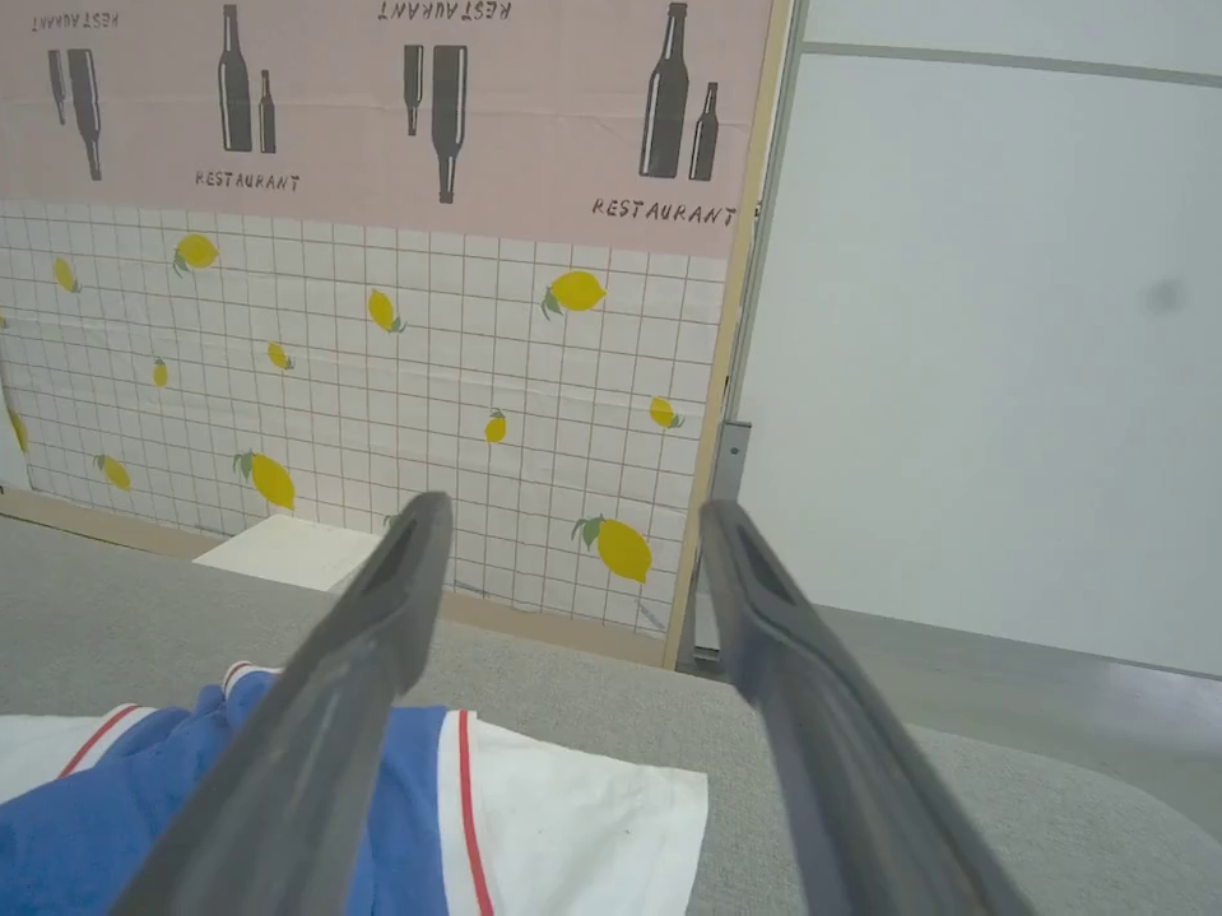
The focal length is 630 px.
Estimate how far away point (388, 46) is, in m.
0.796
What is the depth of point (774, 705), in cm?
7.6
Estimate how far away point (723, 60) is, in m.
0.709
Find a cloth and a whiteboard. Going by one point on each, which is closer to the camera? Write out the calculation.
Cloth: pixel (585, 835), depth ≈ 28.2 cm
Whiteboard: pixel (1055, 382), depth ≈ 87.0 cm
Compare the depths: 28.2 < 87.0
Answer: cloth
